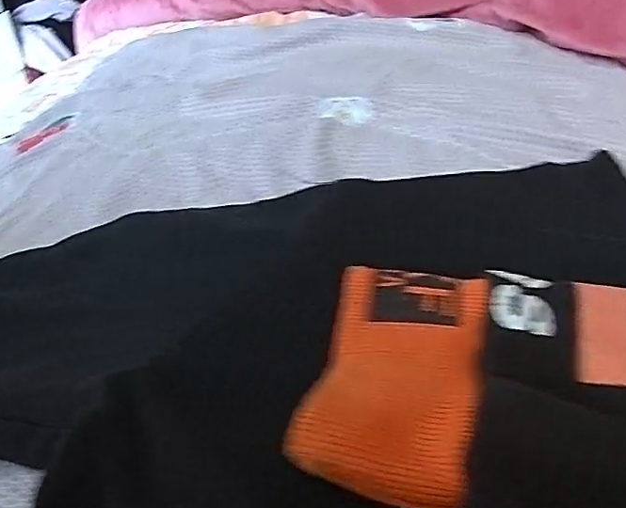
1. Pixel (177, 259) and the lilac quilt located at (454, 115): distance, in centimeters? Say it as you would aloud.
Twenty centimetres
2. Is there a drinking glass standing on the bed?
No, there is no drinking glass on the bed.
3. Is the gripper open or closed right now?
Can't tell; no gripper is clearly visible.
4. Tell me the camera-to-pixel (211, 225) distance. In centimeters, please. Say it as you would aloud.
Twenty-seven centimetres
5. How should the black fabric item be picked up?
Pinch a raised fold and lift gently.
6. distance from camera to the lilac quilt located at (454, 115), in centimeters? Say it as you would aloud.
Thirty-five centimetres
